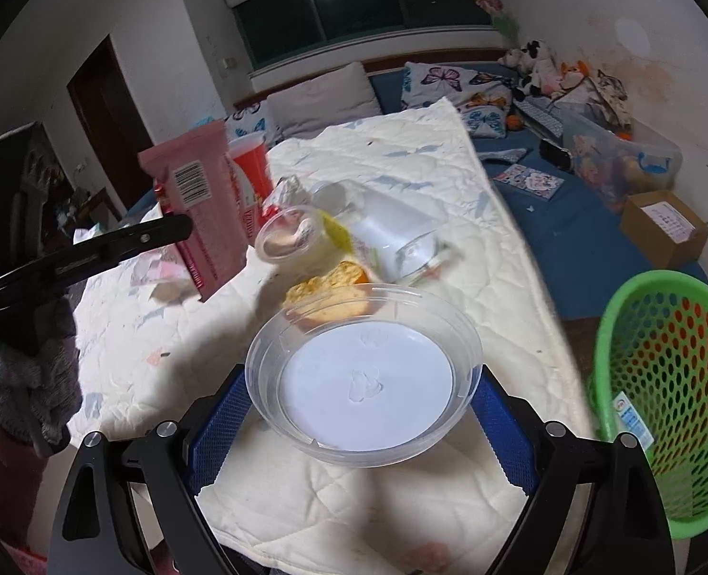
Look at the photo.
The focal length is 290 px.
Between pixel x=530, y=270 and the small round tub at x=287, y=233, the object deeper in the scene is the small round tub at x=287, y=233.
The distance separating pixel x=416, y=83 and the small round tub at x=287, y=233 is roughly one hundred forty-seven centimetres.
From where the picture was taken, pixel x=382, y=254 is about twenty-one centimetres away.
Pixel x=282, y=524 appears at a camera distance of twelve centimetres.
